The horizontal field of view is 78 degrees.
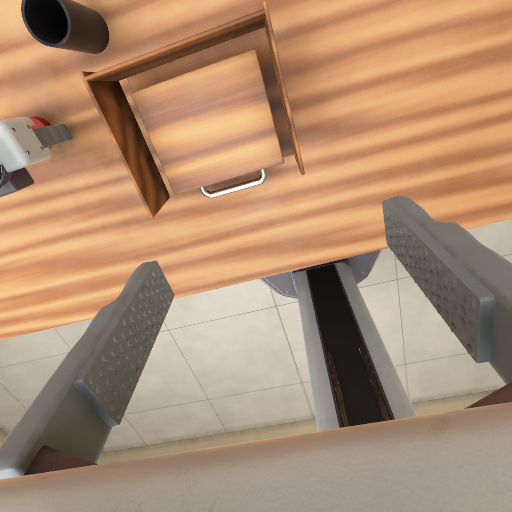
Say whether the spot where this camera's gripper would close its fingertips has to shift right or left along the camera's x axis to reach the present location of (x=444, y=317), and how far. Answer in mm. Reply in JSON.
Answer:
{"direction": "right", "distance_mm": 52}

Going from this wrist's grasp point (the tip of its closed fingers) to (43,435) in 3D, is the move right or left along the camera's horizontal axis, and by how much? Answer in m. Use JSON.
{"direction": "left", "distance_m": 0.059}

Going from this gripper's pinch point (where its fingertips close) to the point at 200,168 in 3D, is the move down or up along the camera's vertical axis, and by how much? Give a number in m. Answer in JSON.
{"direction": "up", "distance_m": 0.111}

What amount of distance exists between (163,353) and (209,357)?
0.859ft

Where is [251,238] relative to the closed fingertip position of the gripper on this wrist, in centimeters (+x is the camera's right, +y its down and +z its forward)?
(-1.4, -2.8, 38.1)

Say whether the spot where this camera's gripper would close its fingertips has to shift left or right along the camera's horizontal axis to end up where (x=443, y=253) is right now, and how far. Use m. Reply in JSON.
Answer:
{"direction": "right", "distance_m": 0.048}

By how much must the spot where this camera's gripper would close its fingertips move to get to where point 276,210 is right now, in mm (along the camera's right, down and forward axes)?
(27, -71, 356)

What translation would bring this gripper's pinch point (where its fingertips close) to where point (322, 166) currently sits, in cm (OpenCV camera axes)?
(9.3, -13.2, 32.0)

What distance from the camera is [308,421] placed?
2.027m

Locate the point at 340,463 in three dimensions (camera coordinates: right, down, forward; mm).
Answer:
(11, 26, 40)

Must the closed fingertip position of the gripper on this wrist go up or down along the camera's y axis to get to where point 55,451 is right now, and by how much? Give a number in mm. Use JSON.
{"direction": "down", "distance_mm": 48}

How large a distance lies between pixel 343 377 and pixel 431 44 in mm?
648

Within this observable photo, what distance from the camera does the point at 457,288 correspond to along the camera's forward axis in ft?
0.269

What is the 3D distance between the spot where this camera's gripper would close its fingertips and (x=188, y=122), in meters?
0.292

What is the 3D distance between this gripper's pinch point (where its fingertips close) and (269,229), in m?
0.375

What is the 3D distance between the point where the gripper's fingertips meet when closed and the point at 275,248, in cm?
39.0

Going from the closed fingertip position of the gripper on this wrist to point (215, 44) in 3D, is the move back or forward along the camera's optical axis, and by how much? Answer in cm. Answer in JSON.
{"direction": "forward", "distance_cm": 20.5}

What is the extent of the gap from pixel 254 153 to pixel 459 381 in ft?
6.775

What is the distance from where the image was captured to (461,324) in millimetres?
83

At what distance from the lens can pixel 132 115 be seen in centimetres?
38.9
